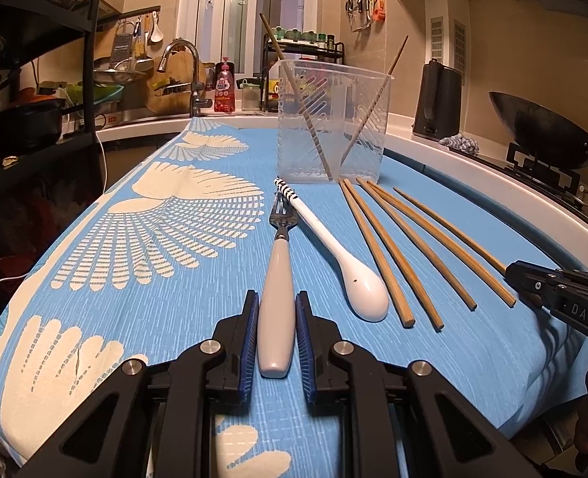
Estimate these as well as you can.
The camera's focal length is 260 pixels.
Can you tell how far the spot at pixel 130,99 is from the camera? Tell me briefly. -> Around 37.8 in.
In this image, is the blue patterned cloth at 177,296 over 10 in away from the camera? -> No.
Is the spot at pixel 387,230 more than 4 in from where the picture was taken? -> Yes.
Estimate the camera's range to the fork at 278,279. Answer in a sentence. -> It's about 5.3 in away.
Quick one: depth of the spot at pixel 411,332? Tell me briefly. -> Somewhere near 4.6 in.
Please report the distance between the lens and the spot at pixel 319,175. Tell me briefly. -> Estimated at 12.7 in.
